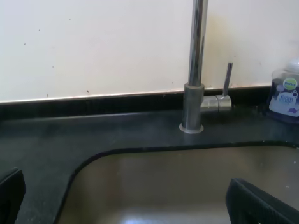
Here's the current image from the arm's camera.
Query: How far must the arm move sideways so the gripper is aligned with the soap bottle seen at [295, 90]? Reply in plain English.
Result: Approximately 0.319 m right.
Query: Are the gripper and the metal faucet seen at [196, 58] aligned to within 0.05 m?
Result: no
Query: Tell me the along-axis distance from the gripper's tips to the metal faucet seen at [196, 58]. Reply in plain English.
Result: Roughly 0.297 m ahead of the tips.
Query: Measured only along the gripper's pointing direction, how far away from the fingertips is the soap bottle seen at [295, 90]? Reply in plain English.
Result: It's 0.303 m.
